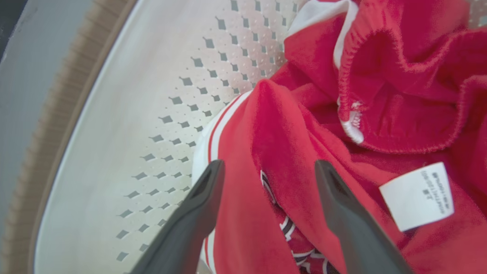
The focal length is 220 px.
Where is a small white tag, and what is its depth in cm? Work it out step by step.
Position in the image: (417, 192)
Opposite edges: (389, 208), (449, 187)
Size in the image = sqrt((449 - 389)^2 + (208 - 187)^2) = 64 px
True size: about 3.1 cm
Distance from the camera = focal length * true size / size in the image = 220 * 3.1 / 64 = 10.7 cm
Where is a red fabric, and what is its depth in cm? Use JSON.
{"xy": [462, 90], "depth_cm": 11.8}
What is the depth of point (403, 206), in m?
0.115
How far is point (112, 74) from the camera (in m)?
0.097
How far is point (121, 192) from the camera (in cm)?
13.3
